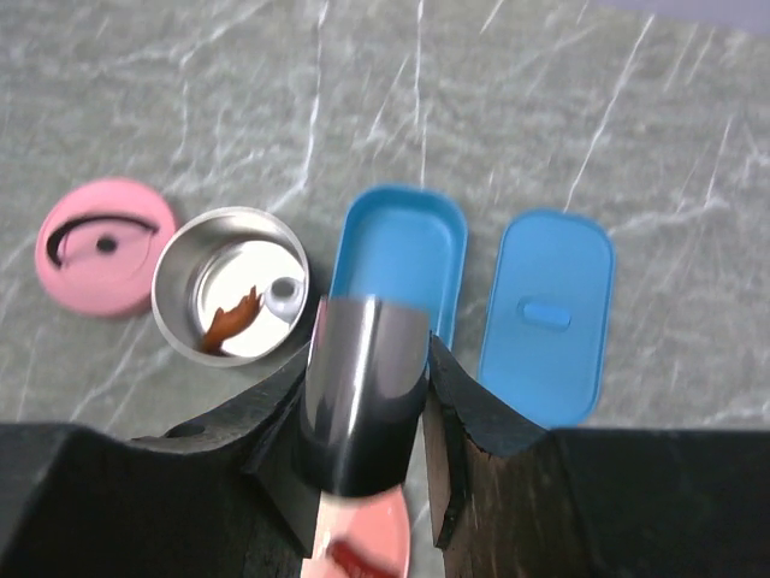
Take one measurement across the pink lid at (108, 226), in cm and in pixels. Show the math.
Physical span ~ 12.1 cm
Opposite edges: (79, 312), (125, 180)
Span in the image = sqrt((125 - 79)**2 + (312 - 180)**2) = 140 px
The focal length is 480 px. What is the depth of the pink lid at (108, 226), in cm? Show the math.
Distance = focal length * physical span / span in the image = 480 * 12.1 / 140 = 41.5 cm
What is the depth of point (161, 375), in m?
0.401
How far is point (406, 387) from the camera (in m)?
0.100
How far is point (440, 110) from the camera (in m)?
0.457
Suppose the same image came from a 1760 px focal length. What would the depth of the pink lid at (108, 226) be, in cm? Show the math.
Distance = focal length * physical span / span in the image = 1760 * 12.1 / 140 = 152.1 cm
